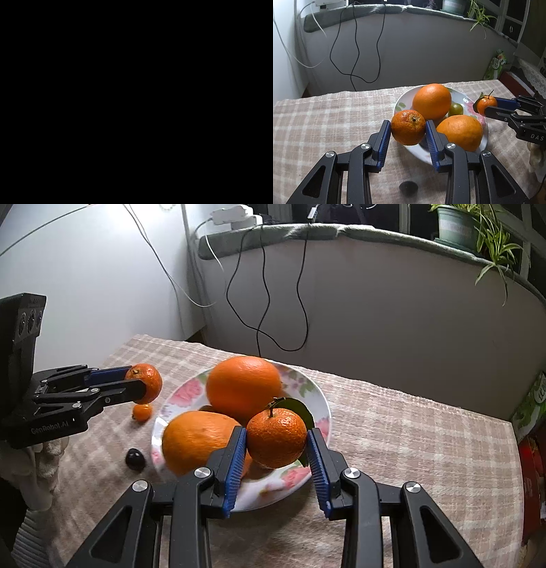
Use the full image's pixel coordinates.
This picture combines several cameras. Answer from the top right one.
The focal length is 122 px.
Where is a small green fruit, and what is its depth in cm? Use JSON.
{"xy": [456, 108], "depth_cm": 21.7}
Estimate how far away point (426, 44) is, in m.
0.540
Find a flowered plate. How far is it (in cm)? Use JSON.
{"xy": [400, 103], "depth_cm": 21.5}
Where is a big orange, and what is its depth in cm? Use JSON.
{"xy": [431, 100], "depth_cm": 18.6}
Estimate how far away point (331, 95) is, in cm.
24.7
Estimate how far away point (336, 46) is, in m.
0.403
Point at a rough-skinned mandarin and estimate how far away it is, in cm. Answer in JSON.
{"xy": [408, 127], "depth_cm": 11.1}
